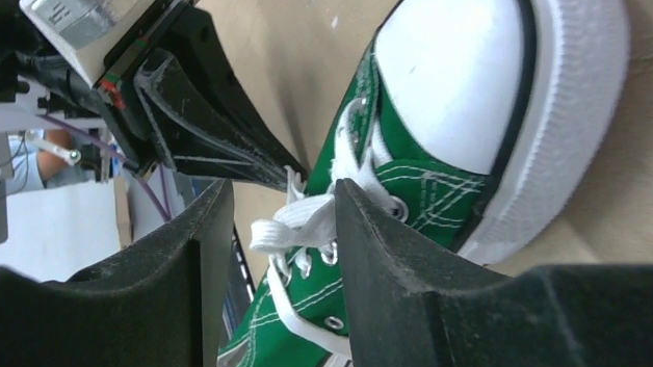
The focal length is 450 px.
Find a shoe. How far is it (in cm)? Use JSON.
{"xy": [476, 106], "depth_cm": 12.1}
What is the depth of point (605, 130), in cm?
11.8
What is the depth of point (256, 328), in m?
0.21
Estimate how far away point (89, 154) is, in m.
1.76
